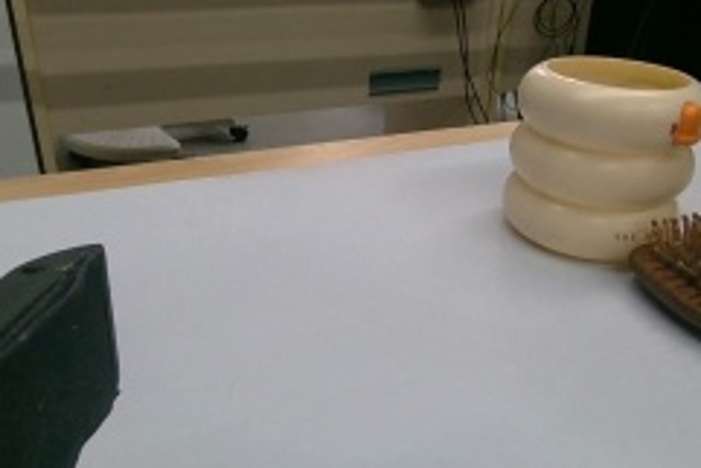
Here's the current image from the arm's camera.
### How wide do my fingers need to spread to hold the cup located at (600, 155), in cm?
Just about 10.1 centimetres.

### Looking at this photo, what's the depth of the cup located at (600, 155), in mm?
It's roughly 349 millimetres from the lens.

